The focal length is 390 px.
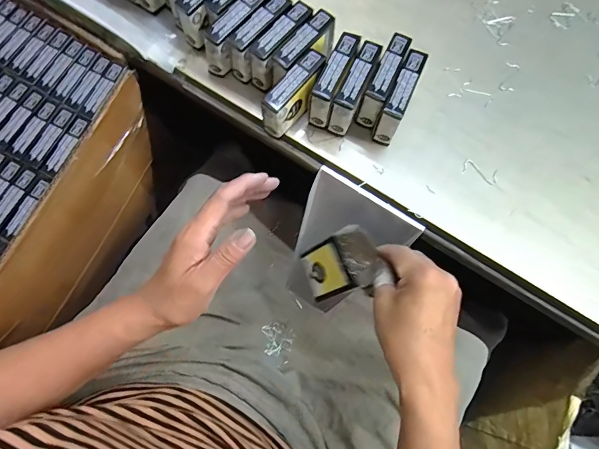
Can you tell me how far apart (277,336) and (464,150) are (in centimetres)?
34.1

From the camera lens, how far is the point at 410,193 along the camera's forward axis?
0.38m

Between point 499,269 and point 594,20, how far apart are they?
316mm

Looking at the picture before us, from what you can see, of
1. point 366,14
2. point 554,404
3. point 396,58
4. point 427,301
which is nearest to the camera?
point 427,301

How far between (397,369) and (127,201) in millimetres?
425

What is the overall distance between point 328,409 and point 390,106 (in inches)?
13.96

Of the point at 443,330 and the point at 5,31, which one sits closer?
the point at 443,330

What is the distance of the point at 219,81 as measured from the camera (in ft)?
1.35

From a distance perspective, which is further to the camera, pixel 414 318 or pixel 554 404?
pixel 554 404

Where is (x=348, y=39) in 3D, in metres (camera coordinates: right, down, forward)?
(0.045, -0.170, 0.356)

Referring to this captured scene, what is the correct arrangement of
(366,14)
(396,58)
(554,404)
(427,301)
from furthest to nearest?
(554,404)
(366,14)
(396,58)
(427,301)

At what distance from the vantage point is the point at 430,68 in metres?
0.41

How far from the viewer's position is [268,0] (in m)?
0.37

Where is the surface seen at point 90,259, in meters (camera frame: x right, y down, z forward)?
(-0.278, 0.047, 0.516)

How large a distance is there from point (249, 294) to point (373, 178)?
0.25 metres

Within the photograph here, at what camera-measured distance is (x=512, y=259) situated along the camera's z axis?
36.8cm

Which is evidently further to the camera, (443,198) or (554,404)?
(554,404)

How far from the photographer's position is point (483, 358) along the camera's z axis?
1.535 ft

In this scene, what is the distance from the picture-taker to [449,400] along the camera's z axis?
0.932ft

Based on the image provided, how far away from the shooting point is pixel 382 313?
1.026ft

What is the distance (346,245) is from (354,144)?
10.3 cm

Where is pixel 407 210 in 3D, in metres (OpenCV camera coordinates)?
(0.105, -0.013, 0.378)

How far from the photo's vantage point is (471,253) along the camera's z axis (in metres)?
0.38
